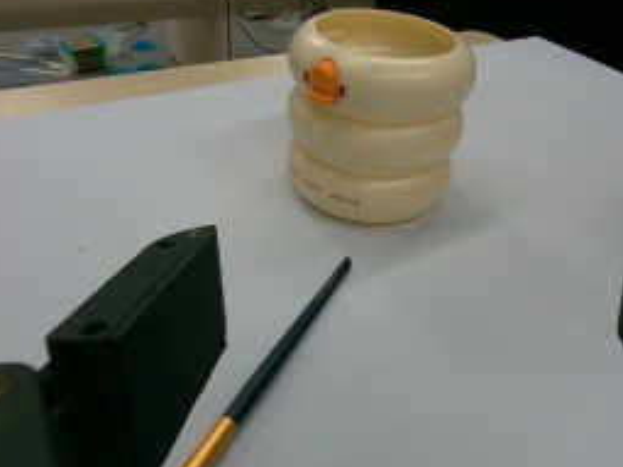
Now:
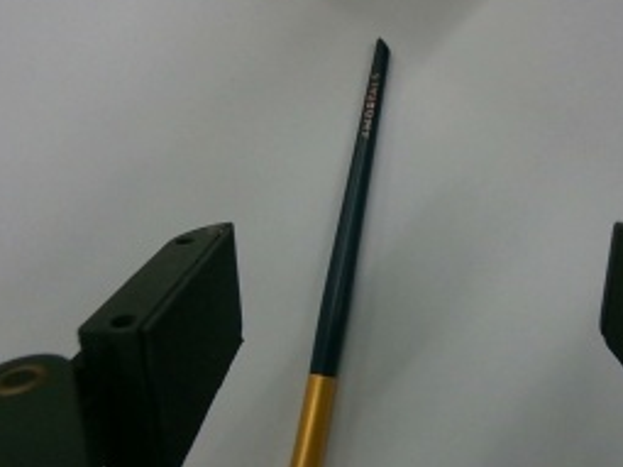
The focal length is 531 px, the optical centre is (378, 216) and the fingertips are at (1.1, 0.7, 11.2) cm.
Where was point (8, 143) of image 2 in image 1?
[102, 248]
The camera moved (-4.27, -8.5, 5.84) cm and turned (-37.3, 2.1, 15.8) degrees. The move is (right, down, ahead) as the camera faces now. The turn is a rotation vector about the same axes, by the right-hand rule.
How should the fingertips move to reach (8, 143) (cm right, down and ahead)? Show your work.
Match in image 1: (102, 248)
Lens distortion: small
Corrected for the turn = (102, 248) rotated by (37.3, -2.1, -15.8) degrees = (4, -37)
Disparity in y = -37 - 143 = -180 px
Pixels from centre = -37 - 216 = -253 px
Depth = (focal length × move down - pixels from centre × move ahead) / disparity = (531 × (-8.5) - (-253) × 5.84) / (-180) = (-4513.5 - (-1477.52)) / (-180) = -3035.98 / (-180) = 16.9 cm
Right of the camera = (x - centre x) × depth / focal length = (8 - 378) × 16.9 / 531 = -11.8 cm
Down from the camera = (y - centre y) × depth / focal length = (143 - 216) × 16.9 / 531 = -2.3 cm
Offset = (right, down, depth) - fingertips = (-11.8, -2.3, 16.9) - (1.1, 0.7, 11.2) = (-12.9, -3.0, 5.7) cm
Would the fingertips close on that exact spot? no
